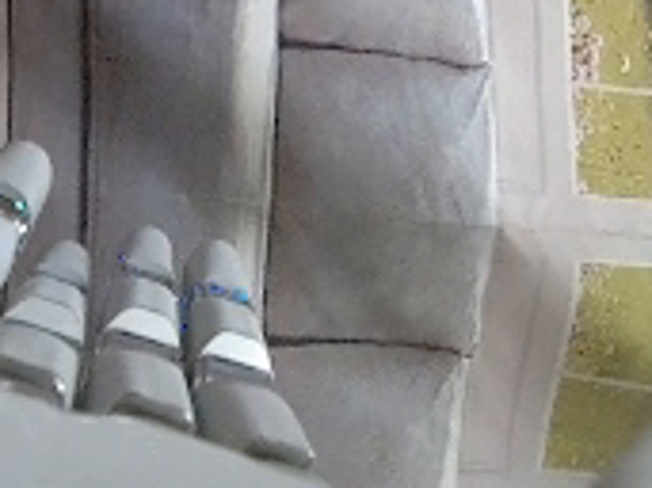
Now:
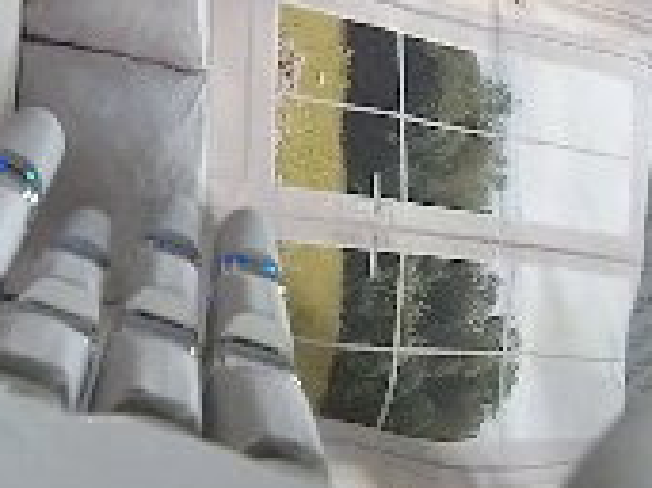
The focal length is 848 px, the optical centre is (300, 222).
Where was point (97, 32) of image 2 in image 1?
[364, 30]
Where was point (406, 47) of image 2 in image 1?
out of view
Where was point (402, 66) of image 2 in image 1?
out of view
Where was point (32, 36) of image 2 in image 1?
[292, 41]
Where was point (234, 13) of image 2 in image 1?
out of view
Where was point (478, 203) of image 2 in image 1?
out of view
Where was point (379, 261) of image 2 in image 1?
out of view
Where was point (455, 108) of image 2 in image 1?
out of view
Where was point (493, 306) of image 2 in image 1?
out of view
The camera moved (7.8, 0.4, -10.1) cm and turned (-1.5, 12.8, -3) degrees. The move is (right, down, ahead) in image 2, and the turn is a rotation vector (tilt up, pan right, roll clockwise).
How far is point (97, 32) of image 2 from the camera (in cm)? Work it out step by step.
In image 1: (364, 30)
Lens distortion: small, but non-square pixels can throw off triangulation
Estimated depth ≈ 63.7 cm
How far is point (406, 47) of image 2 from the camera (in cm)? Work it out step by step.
In image 1: out of view, so can't triangulate
Estimated depth ≈ 77.6 cm
